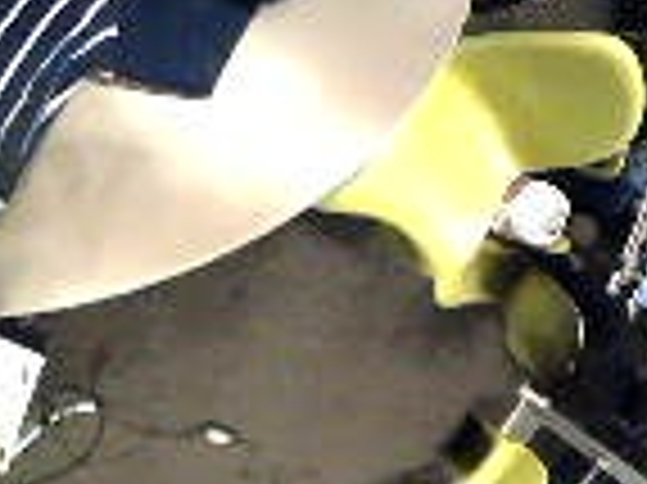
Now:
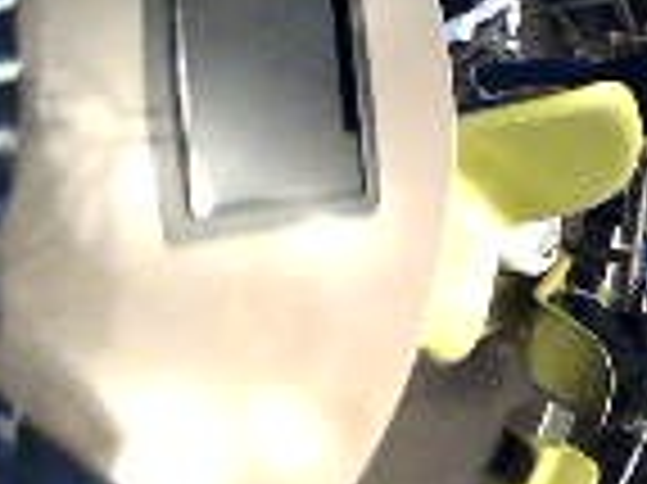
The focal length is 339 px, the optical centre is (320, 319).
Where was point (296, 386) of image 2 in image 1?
[339, 49]
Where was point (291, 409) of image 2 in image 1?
[331, 61]
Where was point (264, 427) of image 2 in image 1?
[311, 60]
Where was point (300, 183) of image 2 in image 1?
out of view
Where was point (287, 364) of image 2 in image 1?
[338, 31]
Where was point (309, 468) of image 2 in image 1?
[328, 120]
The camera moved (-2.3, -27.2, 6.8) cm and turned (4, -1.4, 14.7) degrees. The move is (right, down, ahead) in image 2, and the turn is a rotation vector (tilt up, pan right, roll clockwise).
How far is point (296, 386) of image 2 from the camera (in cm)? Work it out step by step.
In image 1: (339, 49)
Lens distortion: too large to triangulate
Depth: about 21.2 cm
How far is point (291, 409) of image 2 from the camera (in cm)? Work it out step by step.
In image 1: (331, 61)
Lens distortion: too large to triangulate
Depth: about 21.4 cm
